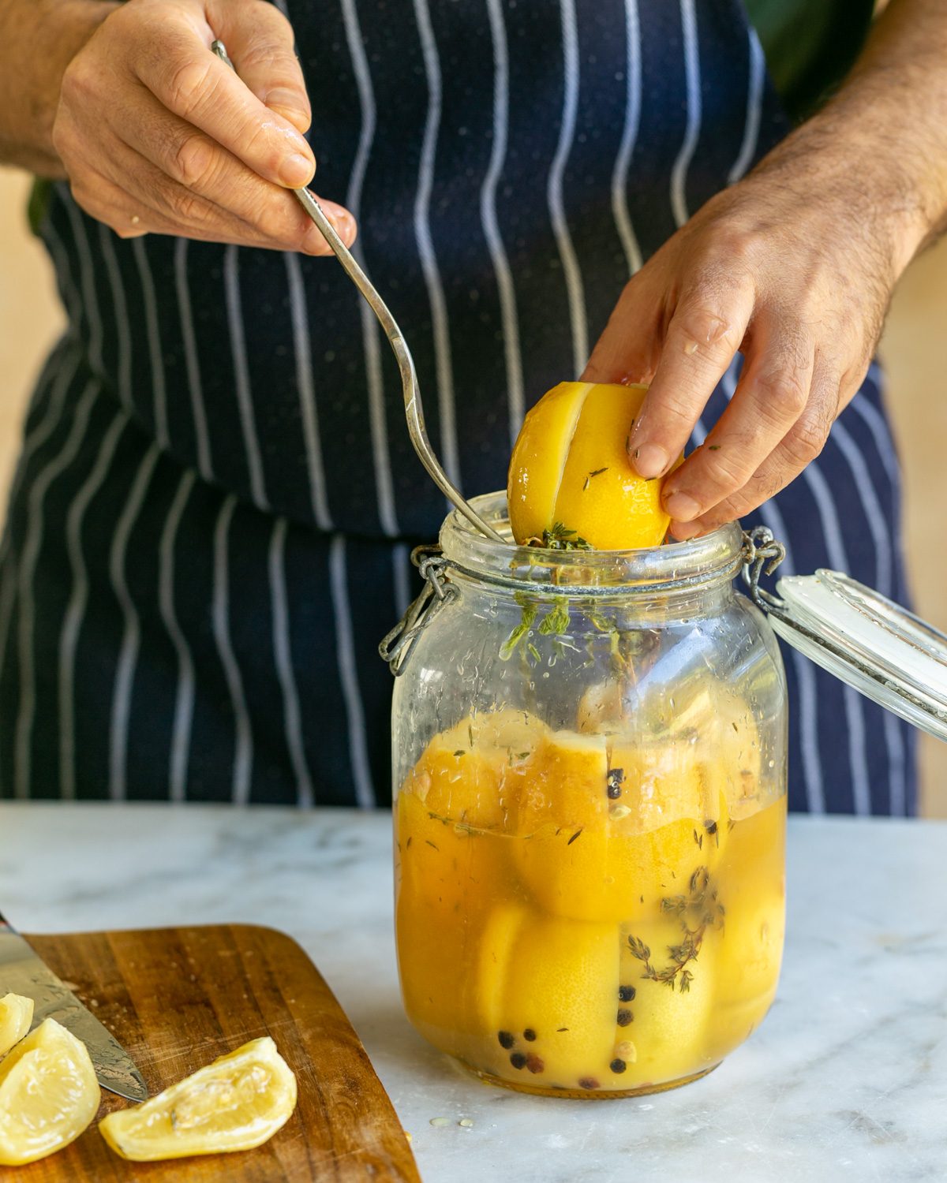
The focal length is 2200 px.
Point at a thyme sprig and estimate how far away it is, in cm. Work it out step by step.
Position in the image: (693, 930)
Edge pixels: (658, 981), (709, 875)
Size in pixels = sqrt((709 - 658)**2 + (981 - 875)**2) = 118 px
Physical size ~ 4.0 cm
Depth = focal length * physical size / size in pixels = 2200 * 4.0 / 118 = 74.6 cm
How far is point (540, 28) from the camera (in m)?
0.961
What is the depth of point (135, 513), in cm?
110.0
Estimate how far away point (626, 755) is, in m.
0.728
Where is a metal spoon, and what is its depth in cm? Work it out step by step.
Position in the image: (395, 345)
Edge pixels: (218, 40), (495, 541)
Size in pixels = sqrt((495 - 218)**2 + (541 - 40)**2) = 572 px
Physical size ~ 19.8 cm
Depth = focal length * physical size / size in pixels = 2200 * 19.8 / 572 = 76.2 cm
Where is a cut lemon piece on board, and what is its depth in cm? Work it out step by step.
Position in the image: (210, 1109)
Edge pixels: (110, 1144), (295, 1078)
Size in pixels = sqrt((295 - 110)**2 + (1144 - 1078)**2) = 196 px
Physical size ~ 6.4 cm
Depth = focal length * physical size / size in pixels = 2200 * 6.4 / 196 = 71.8 cm
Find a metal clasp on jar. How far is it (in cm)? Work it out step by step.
Position in the image: (419, 607)
Edge pixels: (391, 671), (439, 546)
Size in pixels = sqrt((439 - 391)**2 + (671 - 546)**2) = 134 px
Physical size ~ 4.8 cm
Depth = focal length * physical size / size in pixels = 2200 * 4.8 / 134 = 78.8 cm
